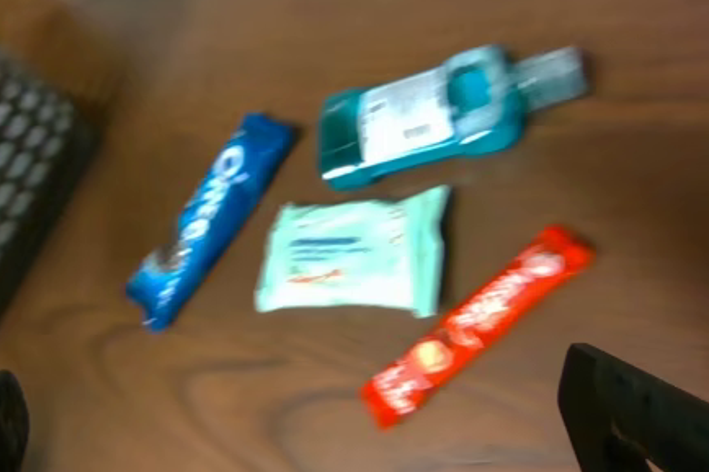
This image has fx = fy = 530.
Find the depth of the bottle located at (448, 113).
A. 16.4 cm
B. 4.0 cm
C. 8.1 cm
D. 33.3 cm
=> D.
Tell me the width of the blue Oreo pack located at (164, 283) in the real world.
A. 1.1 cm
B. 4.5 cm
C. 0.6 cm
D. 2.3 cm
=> B.
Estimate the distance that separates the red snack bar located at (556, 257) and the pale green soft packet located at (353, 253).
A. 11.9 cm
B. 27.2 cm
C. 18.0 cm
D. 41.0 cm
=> A.
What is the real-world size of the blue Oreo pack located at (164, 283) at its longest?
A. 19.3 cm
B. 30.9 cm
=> A.
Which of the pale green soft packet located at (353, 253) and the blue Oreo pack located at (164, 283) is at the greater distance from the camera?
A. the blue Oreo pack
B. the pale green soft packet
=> A.
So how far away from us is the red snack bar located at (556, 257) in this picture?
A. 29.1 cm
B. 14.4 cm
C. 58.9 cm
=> A.
